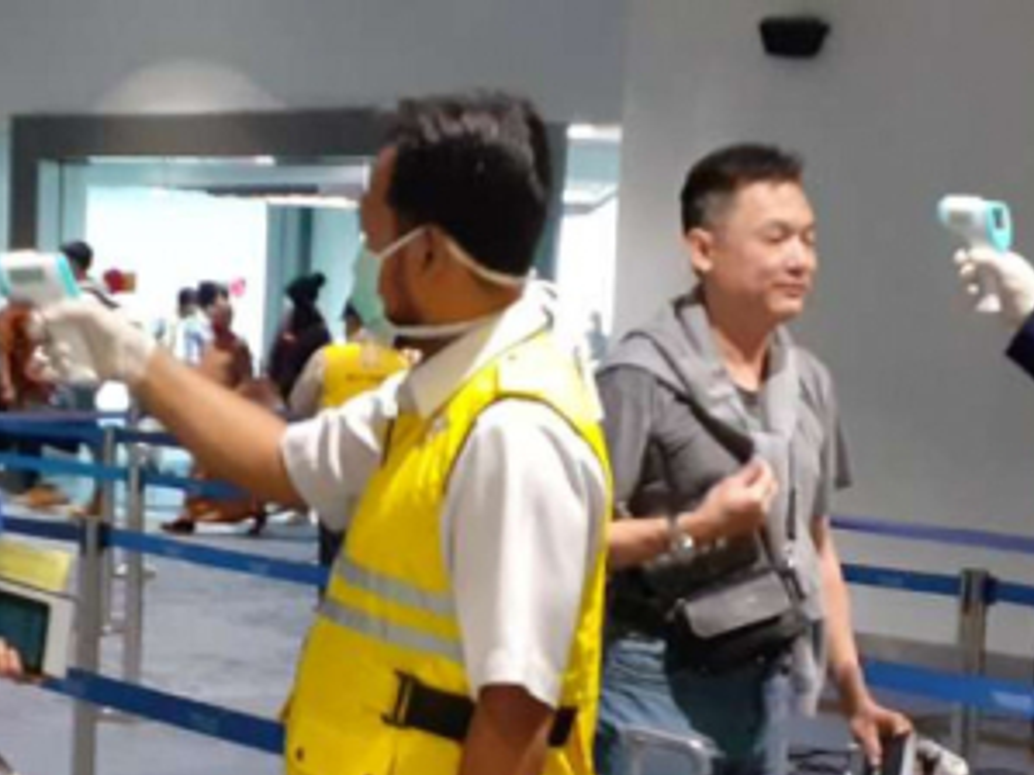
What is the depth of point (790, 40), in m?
10.488
